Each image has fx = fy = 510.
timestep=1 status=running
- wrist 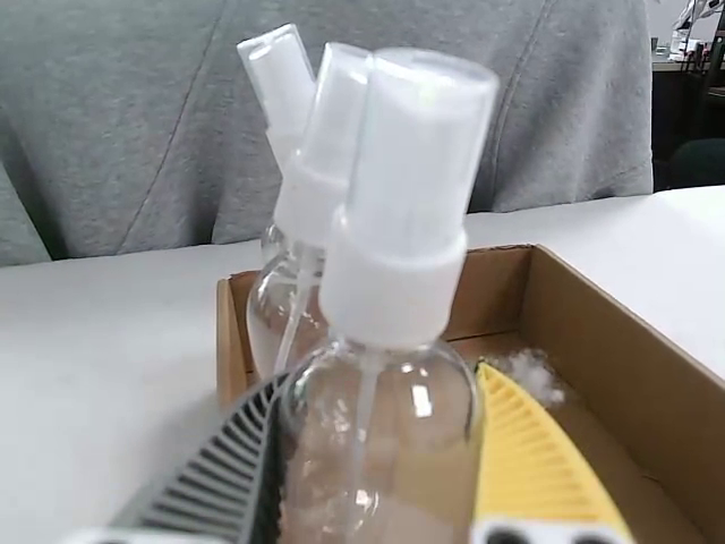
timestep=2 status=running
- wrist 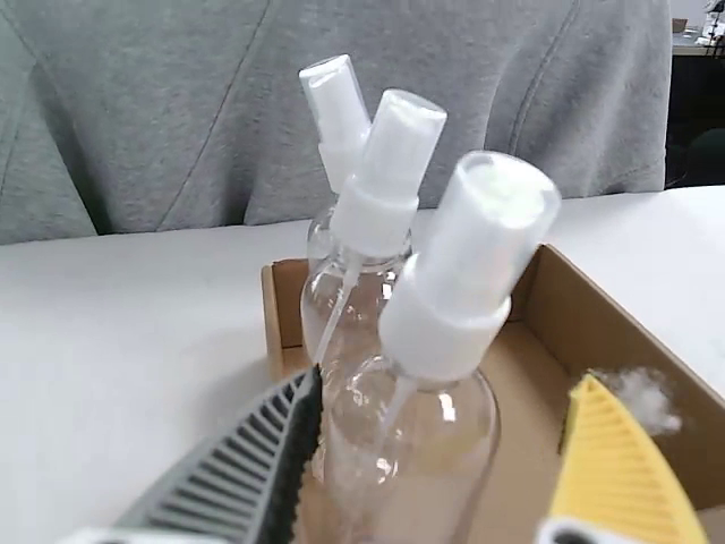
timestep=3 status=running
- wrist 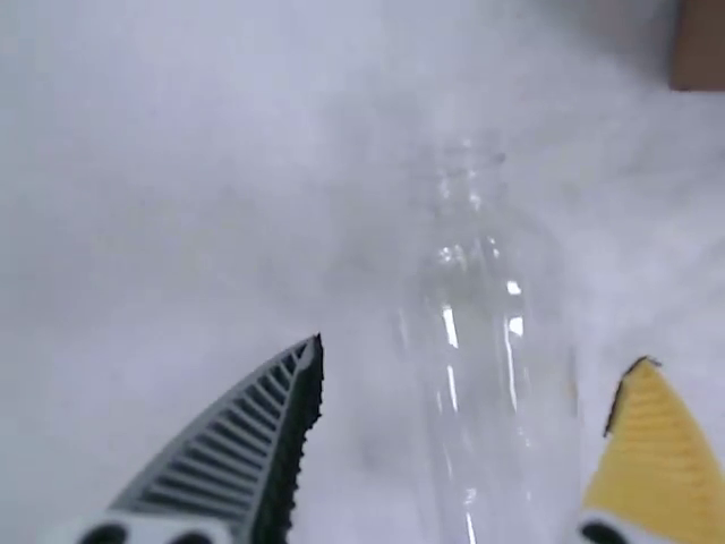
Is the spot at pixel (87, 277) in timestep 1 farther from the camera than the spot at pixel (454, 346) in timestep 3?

Yep

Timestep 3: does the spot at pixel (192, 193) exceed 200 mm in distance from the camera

Nope

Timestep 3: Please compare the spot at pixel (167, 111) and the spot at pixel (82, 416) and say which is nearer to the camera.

The spot at pixel (167, 111)

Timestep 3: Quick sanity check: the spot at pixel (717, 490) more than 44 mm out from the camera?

Yep

